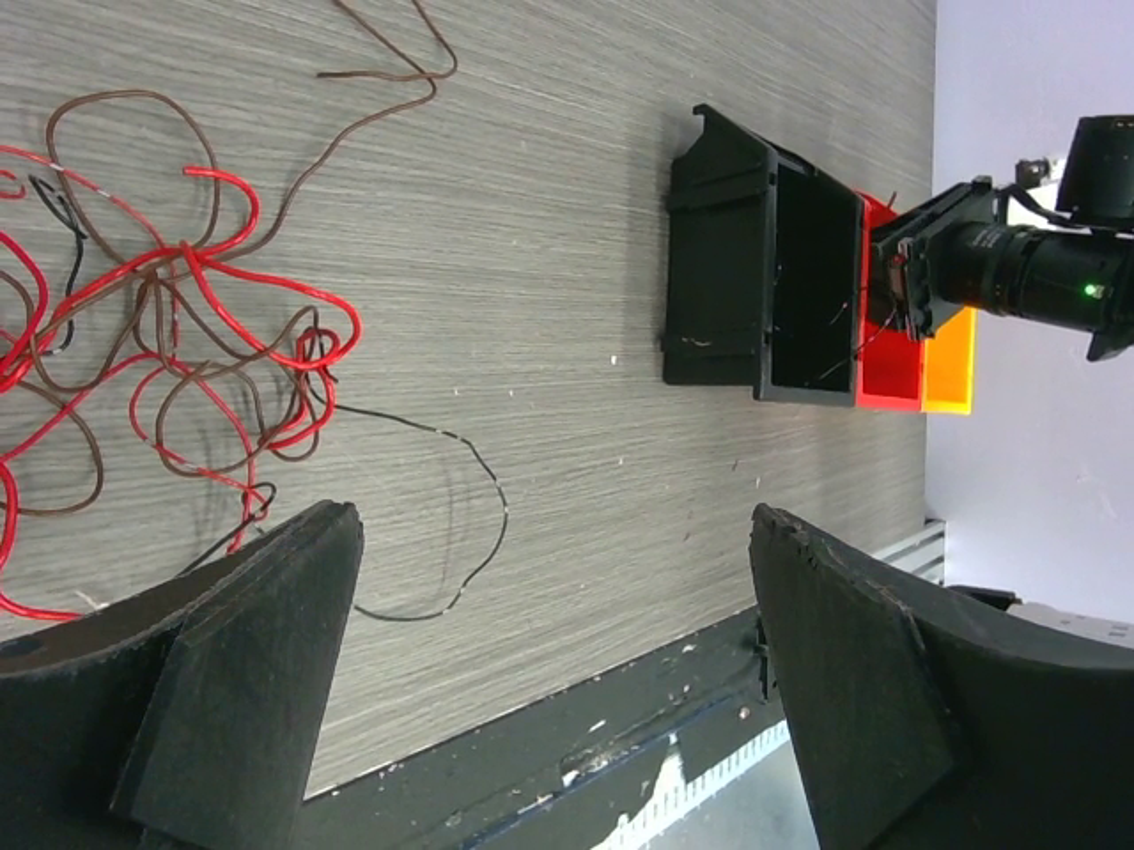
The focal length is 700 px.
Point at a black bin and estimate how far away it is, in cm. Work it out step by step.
Pixel: (766, 229)
Opposite edges: (754, 395), (772, 144)
Size in the image = √((772 - 754)² + (395 - 144)²) = 252 px
Actual size ≈ 14.0 cm
Distance = focal length · actual size / size in the image = 700 · 14.0 / 252 = 38.9 cm
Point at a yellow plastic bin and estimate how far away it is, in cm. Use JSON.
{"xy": [950, 353], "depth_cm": 62.2}
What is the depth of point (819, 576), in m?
0.11
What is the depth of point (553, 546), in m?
0.39
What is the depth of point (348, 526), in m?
0.14
